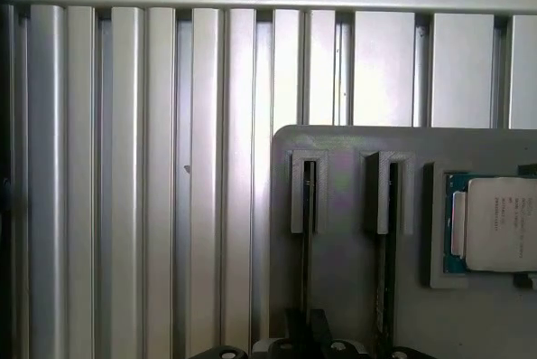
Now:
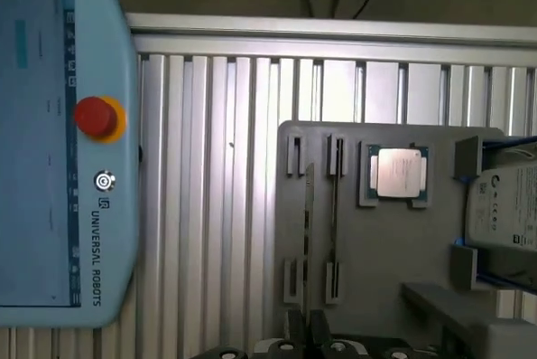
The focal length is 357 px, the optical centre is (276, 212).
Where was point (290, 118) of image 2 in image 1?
[294, 118]
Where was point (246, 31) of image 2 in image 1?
out of view
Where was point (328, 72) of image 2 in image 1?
[362, 33]
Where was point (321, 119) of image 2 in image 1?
[352, 121]
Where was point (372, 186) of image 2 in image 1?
[455, 251]
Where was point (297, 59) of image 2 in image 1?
[305, 10]
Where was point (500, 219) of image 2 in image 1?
out of view
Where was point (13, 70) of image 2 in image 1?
out of view
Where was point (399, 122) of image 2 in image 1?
[495, 123]
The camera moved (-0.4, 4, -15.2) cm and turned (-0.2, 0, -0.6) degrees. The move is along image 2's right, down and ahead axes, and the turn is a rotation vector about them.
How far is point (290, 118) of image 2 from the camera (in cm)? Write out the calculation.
Match in image 1: (294, 118)
Lens distortion: small
With the camera's turn undone = (294, 118) rotated by (0.2, 0, 0.6) degrees = (295, 117)
Parallax in x = 295 - 290 = 5 px, too small to triangulate
Depth ~ 32.8 cm
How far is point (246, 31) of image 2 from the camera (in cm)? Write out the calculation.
Match in image 1: out of view, so can't triangulate
Depth ~ 32.2 cm
